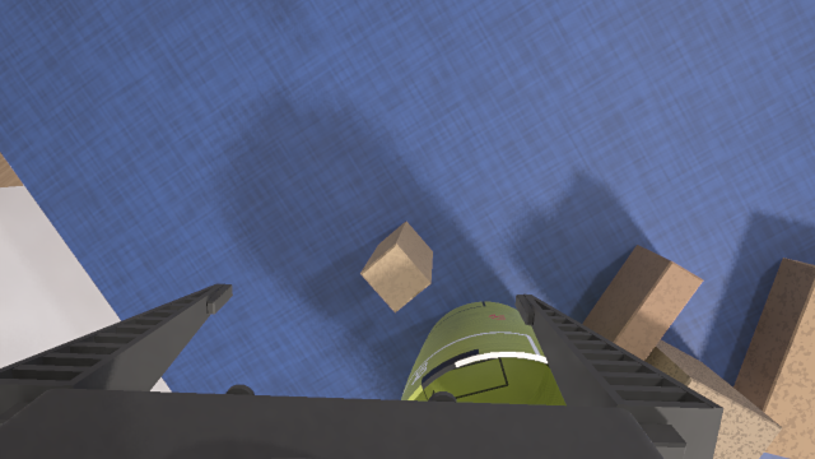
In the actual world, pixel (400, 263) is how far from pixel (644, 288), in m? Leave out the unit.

0.114

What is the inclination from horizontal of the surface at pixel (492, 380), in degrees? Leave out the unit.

0

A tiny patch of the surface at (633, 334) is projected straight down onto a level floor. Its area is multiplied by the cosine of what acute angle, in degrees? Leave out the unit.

0

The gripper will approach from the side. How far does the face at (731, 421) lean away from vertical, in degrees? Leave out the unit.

90

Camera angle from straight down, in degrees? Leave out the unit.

10

